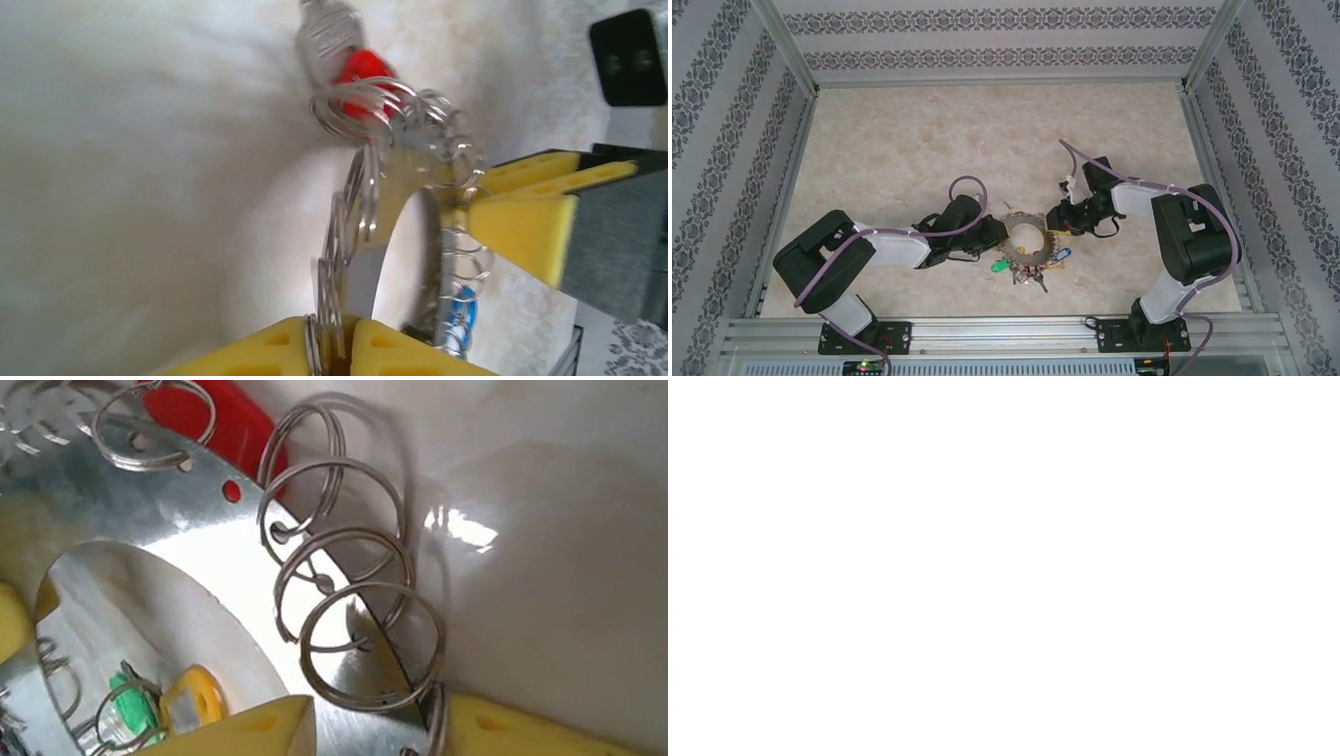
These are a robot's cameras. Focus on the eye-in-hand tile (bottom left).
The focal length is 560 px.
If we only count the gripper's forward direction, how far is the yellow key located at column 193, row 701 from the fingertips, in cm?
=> 5.4 cm
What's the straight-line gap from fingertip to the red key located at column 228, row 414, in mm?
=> 63 mm
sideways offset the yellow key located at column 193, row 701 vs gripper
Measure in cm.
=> 5.4 cm left
